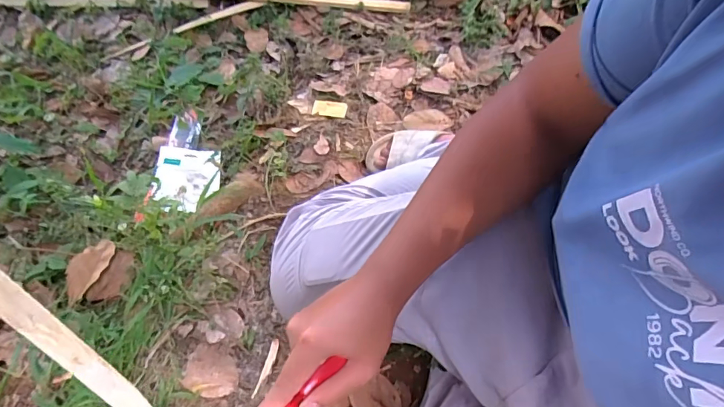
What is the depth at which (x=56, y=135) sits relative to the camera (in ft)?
3.701

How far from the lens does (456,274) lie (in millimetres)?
477

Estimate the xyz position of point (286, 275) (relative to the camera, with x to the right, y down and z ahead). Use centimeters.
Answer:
(-10.2, 9.8, 59.5)

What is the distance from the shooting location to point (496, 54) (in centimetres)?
109.7

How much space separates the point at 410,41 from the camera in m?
1.233

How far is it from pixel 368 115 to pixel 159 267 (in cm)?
55.8

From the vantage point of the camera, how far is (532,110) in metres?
0.386

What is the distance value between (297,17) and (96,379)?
1.232 m

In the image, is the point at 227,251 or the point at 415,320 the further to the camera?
the point at 227,251

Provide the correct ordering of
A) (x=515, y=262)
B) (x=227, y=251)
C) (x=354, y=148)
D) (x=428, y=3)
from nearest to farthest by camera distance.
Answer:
(x=515, y=262), (x=227, y=251), (x=354, y=148), (x=428, y=3)

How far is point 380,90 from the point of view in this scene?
107.3 cm

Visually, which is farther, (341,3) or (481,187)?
(341,3)

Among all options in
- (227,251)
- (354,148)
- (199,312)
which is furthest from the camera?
(354,148)

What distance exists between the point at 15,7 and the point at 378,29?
1287 mm

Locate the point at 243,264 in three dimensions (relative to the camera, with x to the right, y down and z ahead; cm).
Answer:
(-20.9, 10.7, 78.1)

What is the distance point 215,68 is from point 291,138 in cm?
44.0

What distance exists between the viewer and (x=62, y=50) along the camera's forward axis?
133.3 centimetres

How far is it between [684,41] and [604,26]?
0.240 feet

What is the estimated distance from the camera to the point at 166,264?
75.4 centimetres

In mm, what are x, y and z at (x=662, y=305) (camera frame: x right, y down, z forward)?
(196, 67, 288)

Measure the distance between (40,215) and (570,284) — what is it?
939 mm

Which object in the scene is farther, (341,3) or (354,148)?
(341,3)

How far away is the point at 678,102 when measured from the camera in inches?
9.67
